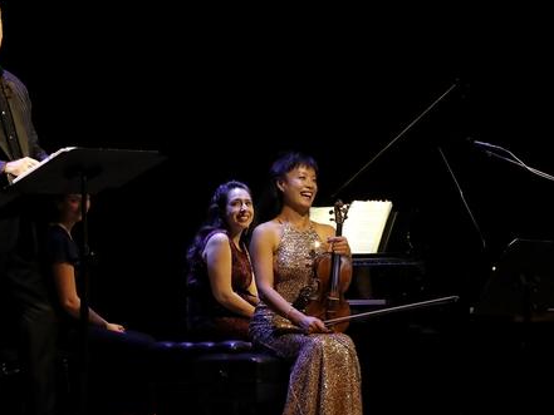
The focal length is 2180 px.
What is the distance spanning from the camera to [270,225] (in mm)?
10338

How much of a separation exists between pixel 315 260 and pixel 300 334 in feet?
1.14

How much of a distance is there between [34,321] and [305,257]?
8.61 feet

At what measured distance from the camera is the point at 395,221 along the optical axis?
13068 millimetres

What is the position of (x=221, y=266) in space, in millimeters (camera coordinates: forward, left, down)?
(11342, 287, 306)

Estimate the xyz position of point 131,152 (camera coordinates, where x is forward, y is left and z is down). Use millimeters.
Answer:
(7448, 496, -188)

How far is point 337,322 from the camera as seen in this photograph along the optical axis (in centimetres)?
986

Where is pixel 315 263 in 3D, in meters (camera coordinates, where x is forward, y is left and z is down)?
(9.94, -0.18, 0.26)

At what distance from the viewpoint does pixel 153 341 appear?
35.3 feet

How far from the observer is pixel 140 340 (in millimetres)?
10708

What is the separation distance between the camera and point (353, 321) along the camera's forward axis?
11923 millimetres

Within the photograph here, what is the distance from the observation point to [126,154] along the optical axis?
7.53 m

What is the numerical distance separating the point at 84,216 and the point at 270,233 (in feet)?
9.03

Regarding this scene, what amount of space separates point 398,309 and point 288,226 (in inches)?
28.0

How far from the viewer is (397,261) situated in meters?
12.4

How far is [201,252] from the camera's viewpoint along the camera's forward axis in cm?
1159

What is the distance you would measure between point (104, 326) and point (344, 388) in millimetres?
1908

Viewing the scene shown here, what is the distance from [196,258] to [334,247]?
1.87 meters
